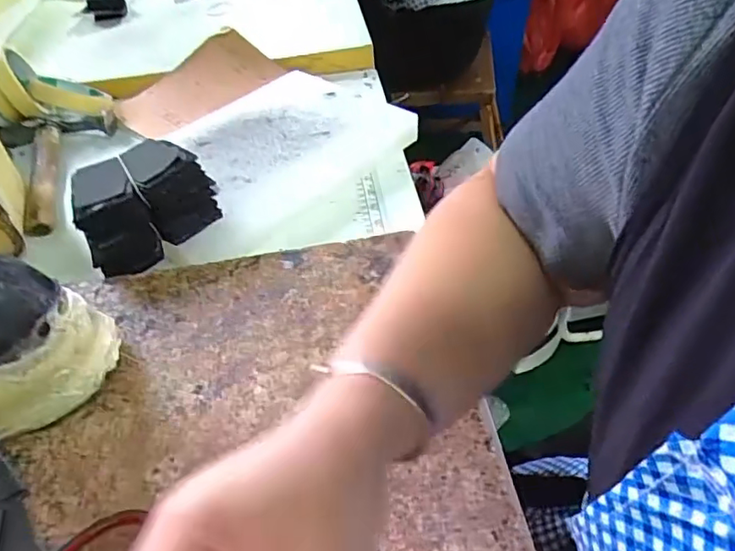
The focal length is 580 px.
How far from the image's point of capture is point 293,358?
399 millimetres

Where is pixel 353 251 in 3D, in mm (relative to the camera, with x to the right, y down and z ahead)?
(-11, -20, 469)

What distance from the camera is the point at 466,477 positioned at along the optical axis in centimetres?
33.0

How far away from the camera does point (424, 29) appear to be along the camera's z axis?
1.190 meters

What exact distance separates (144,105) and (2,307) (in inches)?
16.74

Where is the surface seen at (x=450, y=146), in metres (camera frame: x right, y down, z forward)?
(0.264, -0.411, 1.838)

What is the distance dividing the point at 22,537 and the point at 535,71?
1.966m

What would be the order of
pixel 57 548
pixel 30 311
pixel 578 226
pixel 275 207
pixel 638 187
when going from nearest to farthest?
pixel 638 187 < pixel 578 226 < pixel 57 548 < pixel 30 311 < pixel 275 207

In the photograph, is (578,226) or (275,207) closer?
(578,226)

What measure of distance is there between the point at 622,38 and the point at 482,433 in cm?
22.8

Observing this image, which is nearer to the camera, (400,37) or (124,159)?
(124,159)

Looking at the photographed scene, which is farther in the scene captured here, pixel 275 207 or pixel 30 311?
pixel 275 207

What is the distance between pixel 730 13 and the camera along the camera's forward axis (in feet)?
0.567

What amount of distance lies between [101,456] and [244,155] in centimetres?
32.8

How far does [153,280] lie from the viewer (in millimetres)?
459

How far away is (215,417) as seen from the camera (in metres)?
0.367

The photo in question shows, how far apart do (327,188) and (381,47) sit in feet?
2.436

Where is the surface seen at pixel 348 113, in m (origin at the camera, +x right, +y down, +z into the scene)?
(-0.020, -0.175, 0.625)

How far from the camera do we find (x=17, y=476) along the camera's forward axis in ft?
1.115

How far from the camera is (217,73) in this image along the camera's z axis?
2.385ft

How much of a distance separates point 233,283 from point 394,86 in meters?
0.993

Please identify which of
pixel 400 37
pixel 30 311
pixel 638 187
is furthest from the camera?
pixel 400 37

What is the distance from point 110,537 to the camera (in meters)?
0.313
